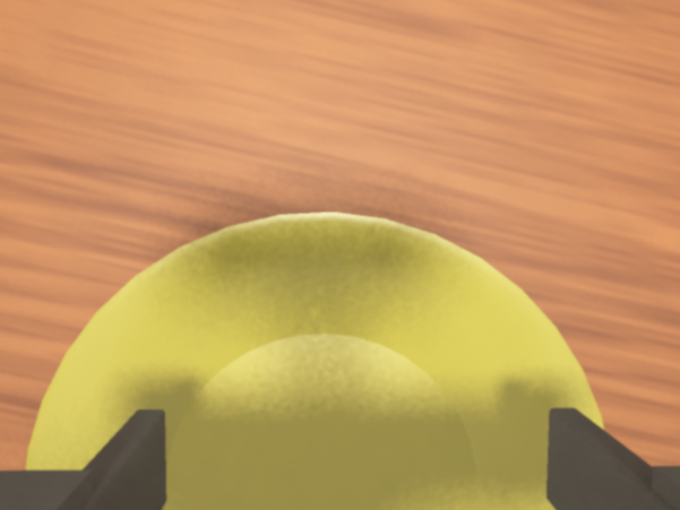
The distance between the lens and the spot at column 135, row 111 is 0.195 m.
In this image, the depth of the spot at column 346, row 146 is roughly 0.198 m.
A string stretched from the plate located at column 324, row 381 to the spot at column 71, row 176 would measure 0.110 m.
